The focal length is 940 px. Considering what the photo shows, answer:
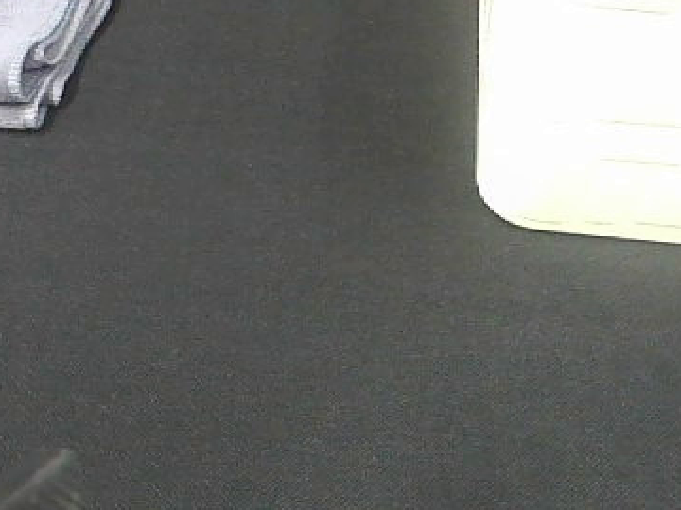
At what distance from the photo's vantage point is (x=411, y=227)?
1.563 ft

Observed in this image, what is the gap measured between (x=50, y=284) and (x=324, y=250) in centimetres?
12.8

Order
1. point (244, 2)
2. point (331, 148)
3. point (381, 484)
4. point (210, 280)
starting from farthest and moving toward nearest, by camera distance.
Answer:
point (244, 2), point (331, 148), point (210, 280), point (381, 484)

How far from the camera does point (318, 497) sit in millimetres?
381

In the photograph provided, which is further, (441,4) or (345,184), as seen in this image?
(441,4)

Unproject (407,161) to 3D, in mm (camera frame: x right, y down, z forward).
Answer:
(36, -50, 507)

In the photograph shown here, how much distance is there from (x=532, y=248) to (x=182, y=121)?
0.660ft

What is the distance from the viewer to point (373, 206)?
1.592 ft

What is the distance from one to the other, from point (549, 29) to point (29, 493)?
316mm

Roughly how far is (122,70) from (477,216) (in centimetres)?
22.0

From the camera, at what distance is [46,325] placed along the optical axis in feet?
1.418

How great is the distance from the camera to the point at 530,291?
451 millimetres

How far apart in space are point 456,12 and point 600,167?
20.4cm

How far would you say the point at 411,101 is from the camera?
0.539m

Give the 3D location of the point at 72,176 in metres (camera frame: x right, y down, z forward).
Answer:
(-0.135, -0.040, 0.493)

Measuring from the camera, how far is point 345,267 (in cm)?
45.9

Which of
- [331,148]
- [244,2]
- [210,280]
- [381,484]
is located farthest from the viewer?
[244,2]

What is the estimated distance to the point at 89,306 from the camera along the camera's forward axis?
0.440 meters

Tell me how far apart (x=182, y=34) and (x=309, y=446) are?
284 mm

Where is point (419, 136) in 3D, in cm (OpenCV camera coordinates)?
(4.3, -6.5, 52.0)

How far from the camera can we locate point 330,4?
0.595 m

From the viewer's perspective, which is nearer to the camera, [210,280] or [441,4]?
[210,280]

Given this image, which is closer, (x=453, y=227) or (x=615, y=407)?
(x=615, y=407)
